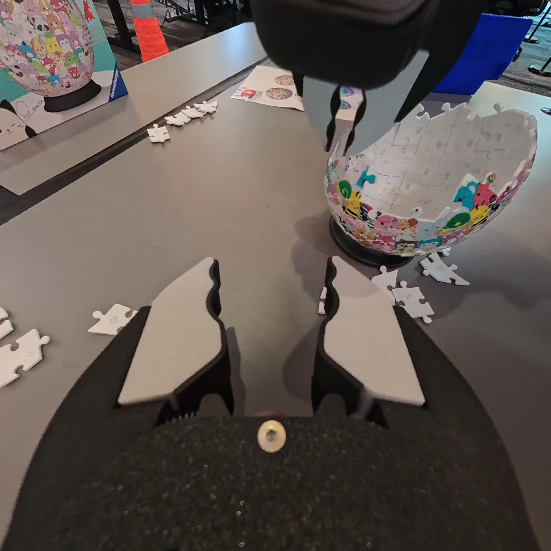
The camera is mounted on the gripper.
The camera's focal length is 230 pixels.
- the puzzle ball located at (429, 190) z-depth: 19.3 centimeters.
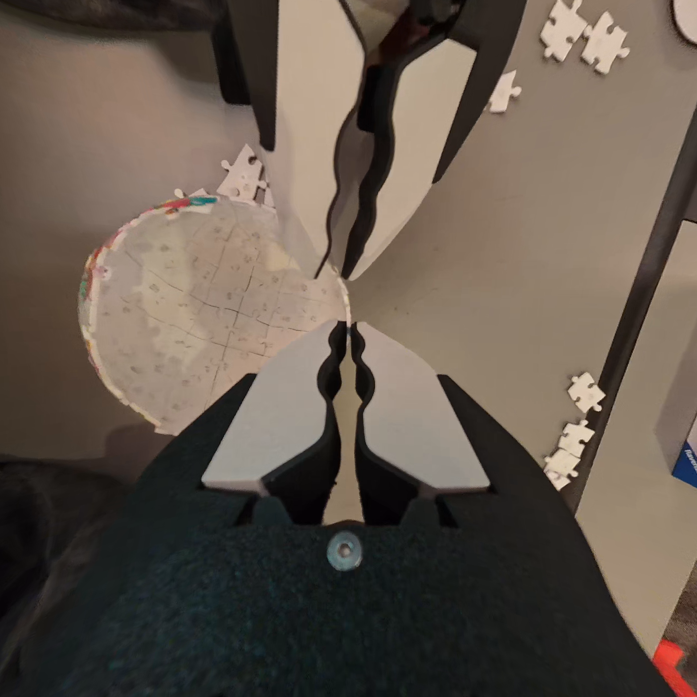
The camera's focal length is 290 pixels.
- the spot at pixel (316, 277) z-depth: 13.7 centimeters.
